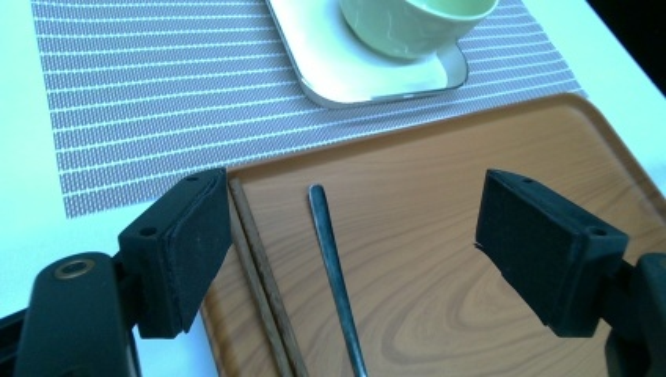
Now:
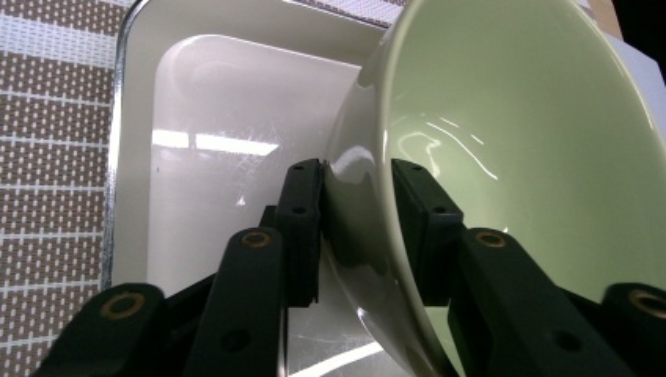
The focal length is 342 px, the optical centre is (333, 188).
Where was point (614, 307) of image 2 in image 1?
on the gripper
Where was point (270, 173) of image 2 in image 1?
[319, 17]
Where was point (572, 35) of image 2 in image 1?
out of view
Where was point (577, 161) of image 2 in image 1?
out of view
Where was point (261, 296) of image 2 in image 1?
on the gripper
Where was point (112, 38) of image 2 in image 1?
out of view
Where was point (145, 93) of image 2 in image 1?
out of view
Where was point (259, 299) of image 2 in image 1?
on the gripper
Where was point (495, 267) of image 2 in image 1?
on the gripper
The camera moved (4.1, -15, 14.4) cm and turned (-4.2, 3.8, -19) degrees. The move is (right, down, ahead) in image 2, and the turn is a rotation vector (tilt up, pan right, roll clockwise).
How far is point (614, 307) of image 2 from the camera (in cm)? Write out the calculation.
In image 1: it moves with the camera, so can't triangulate
Depth by eye ≈ 6.0 cm
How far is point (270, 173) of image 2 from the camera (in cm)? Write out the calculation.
In image 1: (319, 17)
Lens distortion: small
With the camera's turn undone = (319, 17) rotated by (4.2, -3.8, 19) degrees = (359, -14)
Shift in y = -14 − 173 = -187 px
Pixels from centre = -14 − 188 = -202 px
Depth = (focal length × move down − pixels from centre × move ahead) / shift = (342 × (-15) − (-202) × 14.4) / (-187) = (-5130 − (-2908.8)) / (-187) = -2221.2 / (-187) = 11.9 cm
